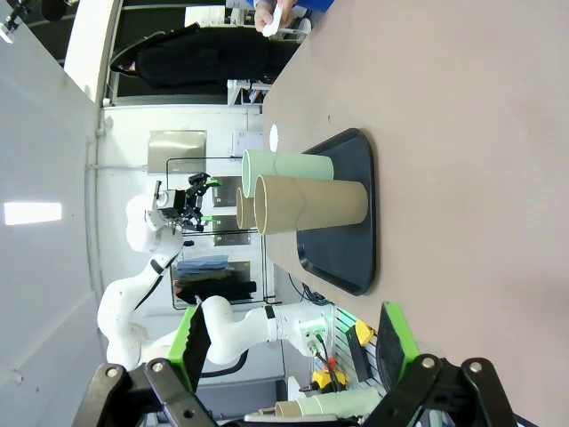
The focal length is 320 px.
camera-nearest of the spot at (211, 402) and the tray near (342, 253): The tray near (342, 253).
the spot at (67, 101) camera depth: 2.7 meters.
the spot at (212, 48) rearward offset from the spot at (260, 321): 1.1 meters.
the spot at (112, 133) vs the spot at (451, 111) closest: The spot at (451, 111).
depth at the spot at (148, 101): 4.0 meters.
